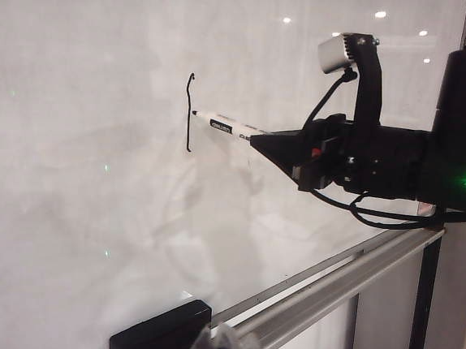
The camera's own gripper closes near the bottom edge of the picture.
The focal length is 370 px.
* **fingertips → the marker seen at (243,131) (centimetres):** 29.4
* **the black eraser block seen at (153,342) along-axis offset from the fingertips (centimetres):** 22.1
* **the black eraser block seen at (153,342) left or right of hand:** left
